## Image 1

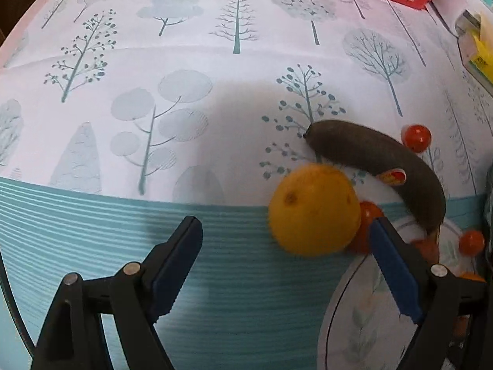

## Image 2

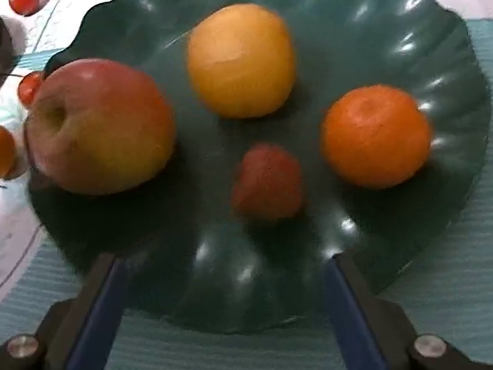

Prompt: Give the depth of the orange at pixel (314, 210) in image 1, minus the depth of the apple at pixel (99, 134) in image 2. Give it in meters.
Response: -0.051 metres

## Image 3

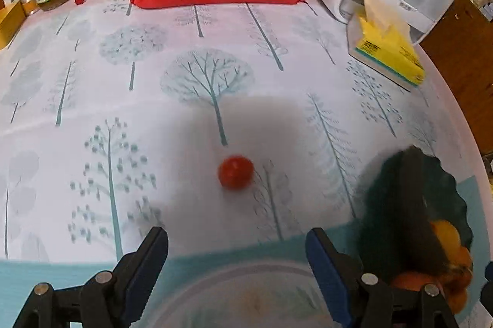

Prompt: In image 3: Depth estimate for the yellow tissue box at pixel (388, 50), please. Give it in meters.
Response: 0.258 metres

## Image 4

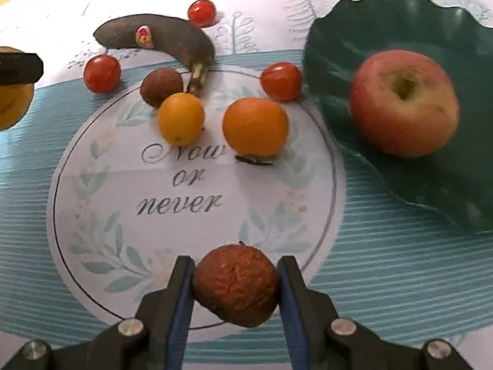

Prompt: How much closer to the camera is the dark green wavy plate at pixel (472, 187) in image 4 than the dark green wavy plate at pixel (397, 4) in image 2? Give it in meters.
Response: 0.058 metres

